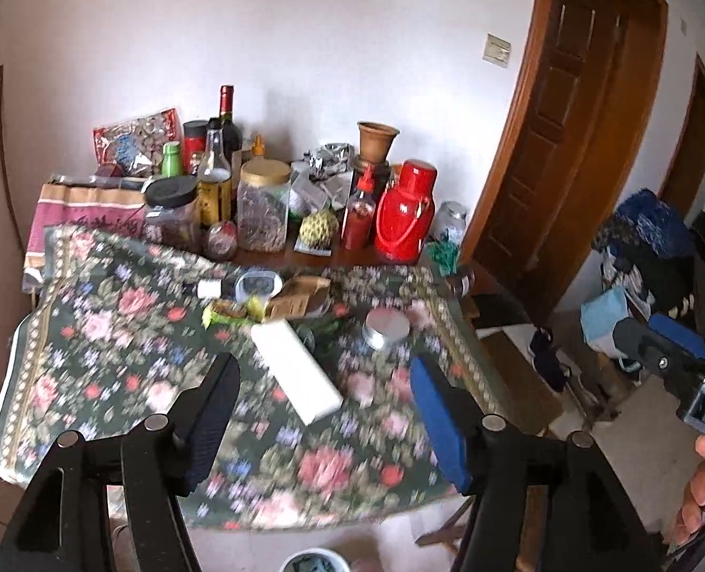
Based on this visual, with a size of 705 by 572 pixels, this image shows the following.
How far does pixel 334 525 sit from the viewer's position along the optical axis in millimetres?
296

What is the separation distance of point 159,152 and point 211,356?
22.21 inches

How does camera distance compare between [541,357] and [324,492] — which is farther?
[541,357]

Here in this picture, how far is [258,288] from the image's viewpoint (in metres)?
0.483

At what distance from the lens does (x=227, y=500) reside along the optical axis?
0.273 meters

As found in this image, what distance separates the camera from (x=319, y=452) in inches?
13.43

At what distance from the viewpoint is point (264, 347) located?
426mm

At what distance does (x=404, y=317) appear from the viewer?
0.510 meters

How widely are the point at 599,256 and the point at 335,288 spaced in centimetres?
152.0

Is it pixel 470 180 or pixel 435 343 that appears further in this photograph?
pixel 470 180

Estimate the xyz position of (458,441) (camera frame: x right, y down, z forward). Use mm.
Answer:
(28, 40, 74)

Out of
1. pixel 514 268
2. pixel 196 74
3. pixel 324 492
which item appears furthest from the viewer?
pixel 514 268

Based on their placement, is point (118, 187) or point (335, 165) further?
point (335, 165)

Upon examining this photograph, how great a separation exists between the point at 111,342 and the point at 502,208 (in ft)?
6.613

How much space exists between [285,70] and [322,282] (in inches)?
21.11

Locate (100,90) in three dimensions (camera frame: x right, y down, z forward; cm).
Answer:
(-62.0, -49.0, 51.6)

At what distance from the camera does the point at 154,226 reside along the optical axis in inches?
17.68

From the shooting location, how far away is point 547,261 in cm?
162.2

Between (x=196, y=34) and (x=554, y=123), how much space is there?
1683 millimetres

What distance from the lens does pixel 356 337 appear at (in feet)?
1.594

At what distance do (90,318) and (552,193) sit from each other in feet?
6.381

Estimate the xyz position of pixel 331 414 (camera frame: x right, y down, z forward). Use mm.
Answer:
(-24, 159, 381)

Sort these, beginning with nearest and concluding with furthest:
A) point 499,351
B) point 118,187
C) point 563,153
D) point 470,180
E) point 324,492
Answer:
point 324,492, point 118,187, point 499,351, point 470,180, point 563,153
